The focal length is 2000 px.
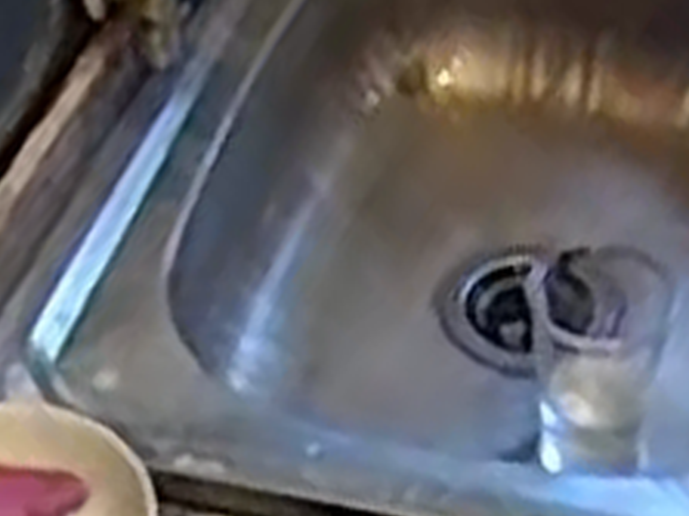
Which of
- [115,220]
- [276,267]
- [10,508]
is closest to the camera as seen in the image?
[10,508]

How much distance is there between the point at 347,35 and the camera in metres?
1.311

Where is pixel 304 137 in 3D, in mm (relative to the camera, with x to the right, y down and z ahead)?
(-25, -77, 1290)

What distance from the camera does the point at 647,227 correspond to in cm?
128.9

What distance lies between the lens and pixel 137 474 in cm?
94.3

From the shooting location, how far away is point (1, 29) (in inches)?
40.27

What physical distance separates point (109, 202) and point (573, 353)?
264 mm

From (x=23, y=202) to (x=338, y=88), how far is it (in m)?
0.311

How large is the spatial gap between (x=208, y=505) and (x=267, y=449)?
40 mm

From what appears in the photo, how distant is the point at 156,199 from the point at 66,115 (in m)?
0.065

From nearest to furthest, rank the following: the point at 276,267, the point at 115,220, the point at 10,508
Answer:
the point at 10,508
the point at 115,220
the point at 276,267

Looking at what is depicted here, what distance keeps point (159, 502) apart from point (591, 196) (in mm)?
435

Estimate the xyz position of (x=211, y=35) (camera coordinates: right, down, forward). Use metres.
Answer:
(-0.078, -0.132, 1.197)

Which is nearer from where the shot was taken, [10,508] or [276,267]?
[10,508]

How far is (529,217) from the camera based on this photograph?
4.231 ft

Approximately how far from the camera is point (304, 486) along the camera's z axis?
0.963 metres

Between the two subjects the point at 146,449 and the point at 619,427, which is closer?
the point at 146,449

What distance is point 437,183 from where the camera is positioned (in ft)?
4.272

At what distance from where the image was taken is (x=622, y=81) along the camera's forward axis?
4.302 feet

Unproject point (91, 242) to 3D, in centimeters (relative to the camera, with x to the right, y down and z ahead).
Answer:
(-13.3, -0.8, 108.1)

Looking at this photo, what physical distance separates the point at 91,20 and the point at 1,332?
0.621 feet

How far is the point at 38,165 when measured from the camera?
1066 mm
